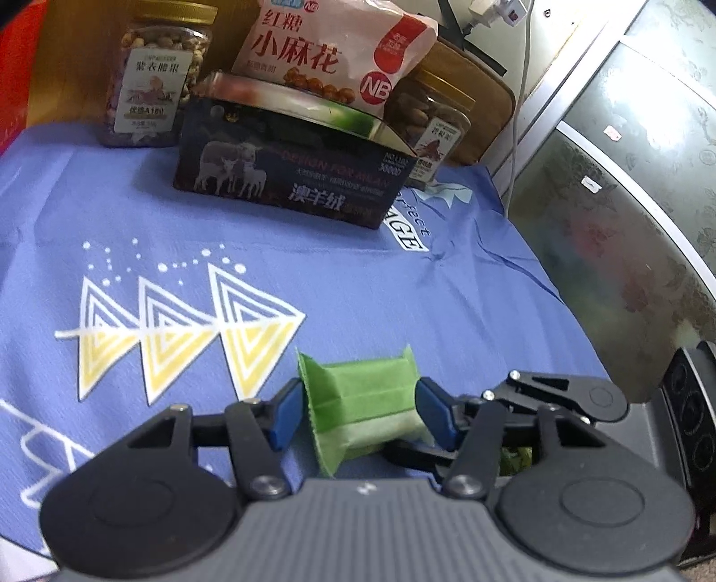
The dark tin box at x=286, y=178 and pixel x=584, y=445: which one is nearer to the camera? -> pixel x=584, y=445
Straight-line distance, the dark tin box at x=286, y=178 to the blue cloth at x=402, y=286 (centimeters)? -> 13.1cm
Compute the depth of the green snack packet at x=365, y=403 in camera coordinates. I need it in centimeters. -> 14.8cm
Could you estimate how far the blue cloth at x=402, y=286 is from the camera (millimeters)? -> 268mm
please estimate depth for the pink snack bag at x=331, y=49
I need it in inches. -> 10.9in
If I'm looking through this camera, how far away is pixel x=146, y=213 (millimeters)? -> 190mm
